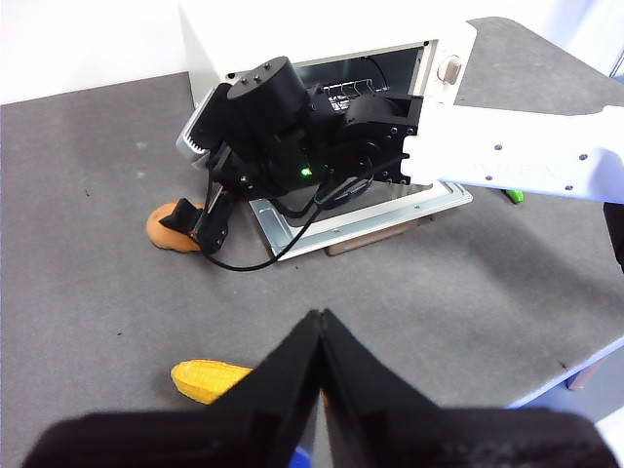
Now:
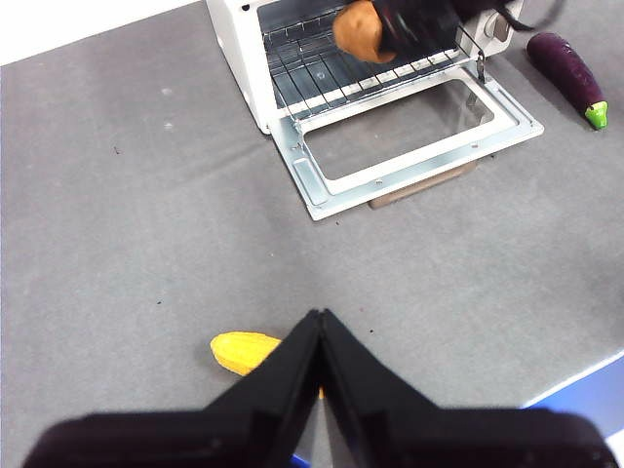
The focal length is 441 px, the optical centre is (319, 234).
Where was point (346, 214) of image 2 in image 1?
[305, 259]
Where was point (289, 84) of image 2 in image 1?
hidden
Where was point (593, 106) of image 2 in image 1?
hidden
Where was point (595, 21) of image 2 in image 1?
hidden
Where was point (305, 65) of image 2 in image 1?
hidden
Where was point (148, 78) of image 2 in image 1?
[124, 132]
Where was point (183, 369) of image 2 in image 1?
[140, 397]
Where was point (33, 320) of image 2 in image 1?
out of view
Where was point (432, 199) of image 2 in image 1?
[381, 251]
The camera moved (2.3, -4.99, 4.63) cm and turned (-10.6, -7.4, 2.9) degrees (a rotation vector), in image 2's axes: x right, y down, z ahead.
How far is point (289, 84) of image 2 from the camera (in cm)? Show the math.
Same point in image 1: hidden, so can't triangulate
Depth ≈ 59.5 cm
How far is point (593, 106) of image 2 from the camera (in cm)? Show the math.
Same point in image 1: hidden, so can't triangulate
Depth ≈ 55.0 cm
